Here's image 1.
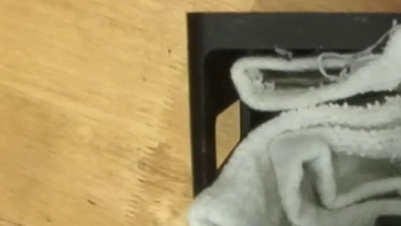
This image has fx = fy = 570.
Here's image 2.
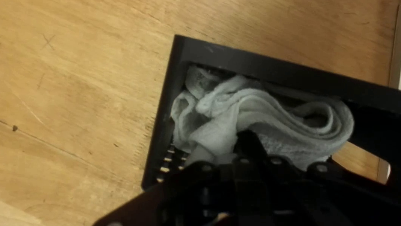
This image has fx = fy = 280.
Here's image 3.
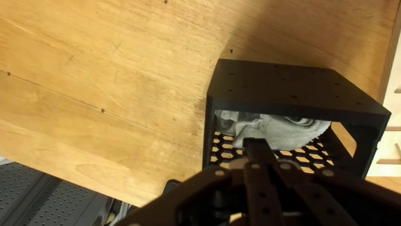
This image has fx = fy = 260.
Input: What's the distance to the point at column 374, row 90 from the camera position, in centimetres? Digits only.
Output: 30.4
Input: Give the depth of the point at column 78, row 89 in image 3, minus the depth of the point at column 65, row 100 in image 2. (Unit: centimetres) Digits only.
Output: 9.2
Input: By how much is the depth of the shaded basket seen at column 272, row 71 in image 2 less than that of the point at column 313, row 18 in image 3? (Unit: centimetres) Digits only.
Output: 15.8
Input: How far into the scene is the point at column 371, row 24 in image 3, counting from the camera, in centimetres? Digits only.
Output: 27.7
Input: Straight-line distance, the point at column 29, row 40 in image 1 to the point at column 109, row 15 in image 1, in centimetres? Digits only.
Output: 4.4
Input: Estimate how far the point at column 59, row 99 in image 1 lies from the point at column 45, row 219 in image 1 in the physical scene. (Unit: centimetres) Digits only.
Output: 6.8
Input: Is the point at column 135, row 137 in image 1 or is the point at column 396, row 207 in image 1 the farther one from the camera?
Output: point at column 135, row 137 in image 1
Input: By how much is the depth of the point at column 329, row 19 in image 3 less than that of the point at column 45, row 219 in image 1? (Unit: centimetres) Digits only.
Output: 5.3
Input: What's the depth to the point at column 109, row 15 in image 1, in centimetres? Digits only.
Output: 31.2
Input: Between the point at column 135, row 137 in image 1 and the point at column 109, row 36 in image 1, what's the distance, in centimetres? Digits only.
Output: 5.4
